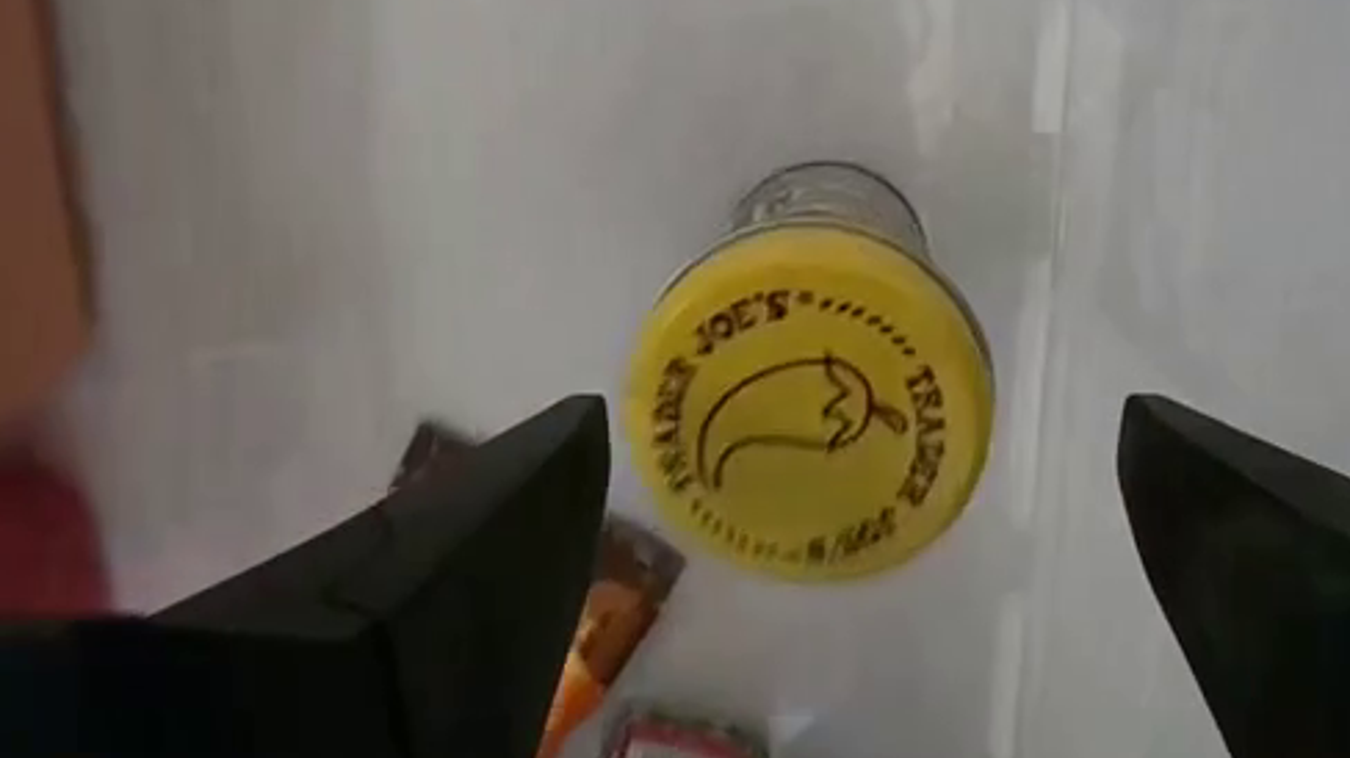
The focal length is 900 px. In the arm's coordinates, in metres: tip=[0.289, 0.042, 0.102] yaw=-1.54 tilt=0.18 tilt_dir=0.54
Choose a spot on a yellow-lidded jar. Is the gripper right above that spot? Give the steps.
Yellow-lidded jar: at (811, 402)
Where the gripper would land: (874, 428)
Offset right in the image ≈ -0.008 m
Offset up in the image ≈ 0.004 m
Image right, in the arm's axes = (cos(yaw), sin(yaw)) = (cos(-1.54), sin(-1.54)) = (0.031, -1.000)
Image up, in the arm's axes = (-sin(yaw), cos(yaw)) = (1.000, 0.031)
Move = offset right * image right + offset up * image up = -0.008 * (0.031, -1.000) + 0.004 * (1.000, 0.031) = (0.004, 0.008) m
Goal = tip + move = (0.289, 0.042) + (0.004, 0.008) = (0.293, 0.050) m
Length of the move = sqrt(0.004^2 + 0.008^2) = 0.009 m
Lined up (within 0.02 m)? 0.009 < 0.02, so yes
